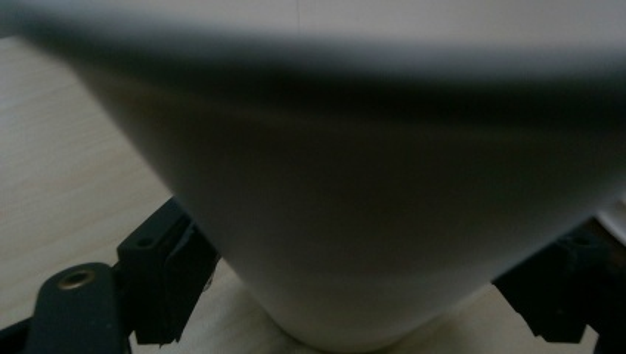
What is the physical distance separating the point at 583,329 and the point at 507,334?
1.73 inches

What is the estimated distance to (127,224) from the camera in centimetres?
13.6

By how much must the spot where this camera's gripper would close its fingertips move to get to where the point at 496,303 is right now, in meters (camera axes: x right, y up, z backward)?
(0.056, -0.038, -0.001)

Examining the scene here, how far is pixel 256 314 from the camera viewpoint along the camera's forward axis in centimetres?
11.2

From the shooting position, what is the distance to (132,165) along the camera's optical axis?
15.9 cm

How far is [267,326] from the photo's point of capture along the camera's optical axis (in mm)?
110

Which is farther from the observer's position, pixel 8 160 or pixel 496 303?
pixel 8 160

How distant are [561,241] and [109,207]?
16.2 cm

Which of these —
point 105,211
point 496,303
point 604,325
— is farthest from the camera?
point 105,211

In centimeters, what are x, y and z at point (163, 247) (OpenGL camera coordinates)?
(-3.1, -1.4, -6.5)

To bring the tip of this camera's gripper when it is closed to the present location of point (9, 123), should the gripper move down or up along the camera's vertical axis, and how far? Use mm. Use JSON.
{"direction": "up", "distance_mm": 38}

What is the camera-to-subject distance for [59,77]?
210mm

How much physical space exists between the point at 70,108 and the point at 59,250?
4.01 inches

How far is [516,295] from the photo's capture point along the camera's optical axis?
0.254ft

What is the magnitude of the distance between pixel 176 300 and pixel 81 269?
0.063ft

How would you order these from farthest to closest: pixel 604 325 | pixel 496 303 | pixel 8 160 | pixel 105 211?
pixel 8 160 → pixel 105 211 → pixel 496 303 → pixel 604 325

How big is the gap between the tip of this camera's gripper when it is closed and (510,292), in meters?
0.06

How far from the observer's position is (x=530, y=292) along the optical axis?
73 millimetres

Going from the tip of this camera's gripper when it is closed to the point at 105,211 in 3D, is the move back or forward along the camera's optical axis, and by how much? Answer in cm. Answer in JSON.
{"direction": "forward", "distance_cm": 2.7}

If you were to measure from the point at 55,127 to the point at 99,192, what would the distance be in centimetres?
6.4

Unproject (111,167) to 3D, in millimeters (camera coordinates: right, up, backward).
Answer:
(-100, 5, -158)

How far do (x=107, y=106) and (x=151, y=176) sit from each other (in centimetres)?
7.1

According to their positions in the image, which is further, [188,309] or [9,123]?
[9,123]

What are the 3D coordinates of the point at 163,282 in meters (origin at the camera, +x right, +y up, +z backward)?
(-0.031, -0.021, -0.065)

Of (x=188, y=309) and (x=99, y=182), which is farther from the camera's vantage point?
(x=99, y=182)

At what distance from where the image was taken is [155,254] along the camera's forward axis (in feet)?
0.21

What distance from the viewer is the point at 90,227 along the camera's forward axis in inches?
5.33
